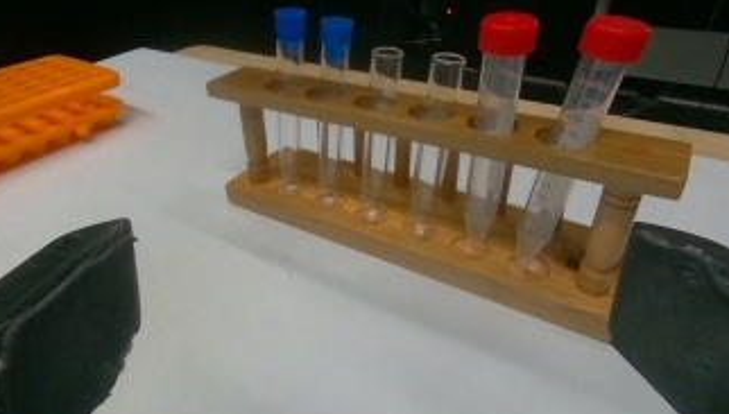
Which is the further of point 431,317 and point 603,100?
point 431,317

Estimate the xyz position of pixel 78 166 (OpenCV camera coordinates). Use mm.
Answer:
(-233, -33, 382)

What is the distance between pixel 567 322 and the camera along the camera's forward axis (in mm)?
235

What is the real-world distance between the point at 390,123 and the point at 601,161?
9.0 cm

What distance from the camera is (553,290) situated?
0.782 feet

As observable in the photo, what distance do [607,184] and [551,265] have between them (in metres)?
0.068

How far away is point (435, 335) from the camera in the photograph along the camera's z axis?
0.234 m

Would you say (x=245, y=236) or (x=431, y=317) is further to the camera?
(x=245, y=236)

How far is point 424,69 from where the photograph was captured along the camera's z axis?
6.387ft

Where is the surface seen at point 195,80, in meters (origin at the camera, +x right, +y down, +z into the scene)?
(-0.192, -0.144, 0.545)

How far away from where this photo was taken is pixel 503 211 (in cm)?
28.9

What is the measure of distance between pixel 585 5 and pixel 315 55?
0.954 meters

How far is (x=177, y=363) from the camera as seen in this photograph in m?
0.221

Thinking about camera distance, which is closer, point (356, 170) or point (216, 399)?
point (216, 399)

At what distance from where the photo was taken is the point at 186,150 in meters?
0.400

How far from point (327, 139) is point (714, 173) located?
26.9 centimetres

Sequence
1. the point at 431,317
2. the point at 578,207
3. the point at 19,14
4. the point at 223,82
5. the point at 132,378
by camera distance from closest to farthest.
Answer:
1. the point at 132,378
2. the point at 431,317
3. the point at 223,82
4. the point at 578,207
5. the point at 19,14

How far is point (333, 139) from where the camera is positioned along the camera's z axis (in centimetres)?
27.7

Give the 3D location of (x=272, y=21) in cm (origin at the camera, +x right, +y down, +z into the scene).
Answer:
(-31.5, -63.5, 166.5)

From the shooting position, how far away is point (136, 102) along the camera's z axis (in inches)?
19.46

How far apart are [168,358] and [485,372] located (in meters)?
0.144

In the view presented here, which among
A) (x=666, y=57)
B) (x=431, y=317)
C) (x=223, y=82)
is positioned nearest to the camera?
(x=431, y=317)

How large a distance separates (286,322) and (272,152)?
0.186 meters
